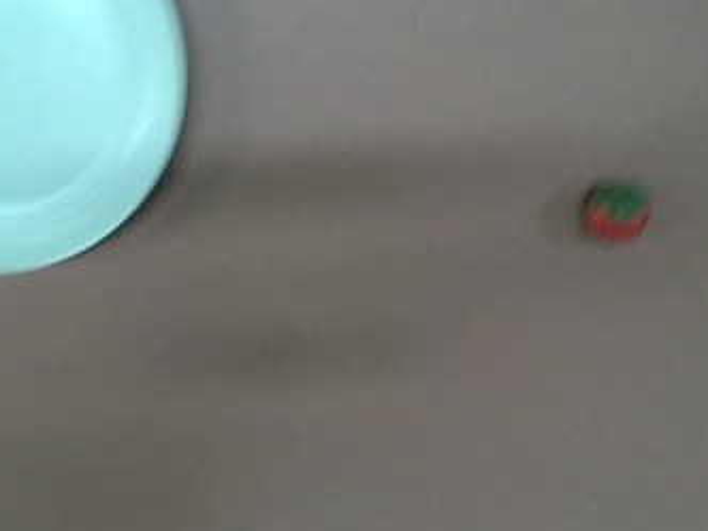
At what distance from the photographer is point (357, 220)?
1.454 ft

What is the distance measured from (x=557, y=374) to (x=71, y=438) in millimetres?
283

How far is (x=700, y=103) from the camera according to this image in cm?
44.3

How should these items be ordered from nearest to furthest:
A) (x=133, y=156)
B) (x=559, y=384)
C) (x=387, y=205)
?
(x=133, y=156) → (x=387, y=205) → (x=559, y=384)

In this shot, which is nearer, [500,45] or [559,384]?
[500,45]

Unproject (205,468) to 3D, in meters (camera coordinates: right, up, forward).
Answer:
(-0.087, -0.119, 0.479)

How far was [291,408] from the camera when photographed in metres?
0.472

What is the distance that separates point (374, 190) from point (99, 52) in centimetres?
15.5

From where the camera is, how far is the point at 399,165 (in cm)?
43.6

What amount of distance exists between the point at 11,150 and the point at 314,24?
164 mm

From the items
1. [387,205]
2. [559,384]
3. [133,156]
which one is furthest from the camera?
[559,384]

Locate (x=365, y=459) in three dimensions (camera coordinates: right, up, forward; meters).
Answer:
(0.006, -0.115, 0.488)

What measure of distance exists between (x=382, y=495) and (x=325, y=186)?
19.3 cm

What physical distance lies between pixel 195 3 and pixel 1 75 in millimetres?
102

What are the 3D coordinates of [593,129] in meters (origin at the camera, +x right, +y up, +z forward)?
(0.124, 0.071, 0.441)

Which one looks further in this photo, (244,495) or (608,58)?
(244,495)

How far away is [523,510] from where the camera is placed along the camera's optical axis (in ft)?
1.673

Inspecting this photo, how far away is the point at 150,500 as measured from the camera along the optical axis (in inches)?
18.96

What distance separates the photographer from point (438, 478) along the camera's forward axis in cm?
49.7

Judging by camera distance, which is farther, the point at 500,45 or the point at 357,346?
the point at 357,346

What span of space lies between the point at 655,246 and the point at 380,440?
18.9cm

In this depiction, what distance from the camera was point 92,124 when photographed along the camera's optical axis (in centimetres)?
40.6

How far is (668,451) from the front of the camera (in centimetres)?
50.7
